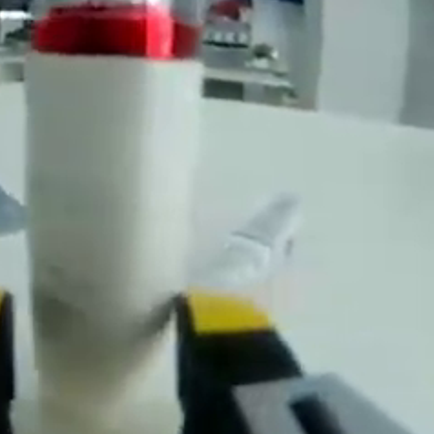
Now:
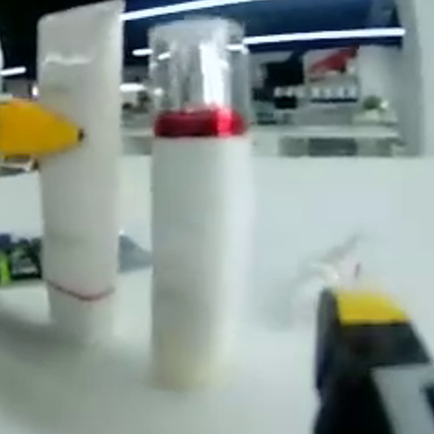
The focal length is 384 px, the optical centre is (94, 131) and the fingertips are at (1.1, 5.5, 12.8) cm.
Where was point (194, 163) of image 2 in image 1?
[97, 92]
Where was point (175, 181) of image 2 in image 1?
[64, 115]
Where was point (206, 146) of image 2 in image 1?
[119, 70]
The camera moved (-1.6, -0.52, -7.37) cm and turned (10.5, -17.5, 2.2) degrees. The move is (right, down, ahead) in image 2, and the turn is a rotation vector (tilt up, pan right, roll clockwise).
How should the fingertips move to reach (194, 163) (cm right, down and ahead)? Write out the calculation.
Same point in image 1: (97, 92)
Lens distortion: too large to triangulate
Estimated depth ≈ 14.9 cm
Right of the camera = (x - centre x) × depth / focal length = (194 - 94) × 14.9 / 384 = 3.9 cm
Down from the camera = (y - centre y) × depth / focal length = (163 - 131) × 14.9 / 384 = 1.2 cm
Offset = (right, down, depth) - fingertips = (3.9, 1.2, 14.9) - (1.1, 5.5, 12.8) = (2.8, -4.3, 2.1) cm
Is that point where the fingertips would close? no
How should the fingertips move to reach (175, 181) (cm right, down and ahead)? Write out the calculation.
Same point in image 1: (64, 115)
Lens distortion: small
Corrected for the turn = (64, 115) rotated by (-10.5, 17.5, -2.2) degrees = (184, 186)
Parallax in x = 184 - 175 = 9 px, too small to triangulate
Estimated depth ≈ 15.3 cm
Right of the camera = (x - centre x) × depth / focal length = (175 - 94) × 15.3 / 384 = 3.2 cm
Down from the camera = (y - centre y) × depth / focal length = (181 - 131) × 15.3 / 384 = 2.0 cm
Offset = (right, down, depth) - fingertips = (3.2, 2.0, 15.3) - (1.1, 5.5, 12.8) = (2.1, -3.5, 2.5) cm
Is that point where the fingertips would close? no
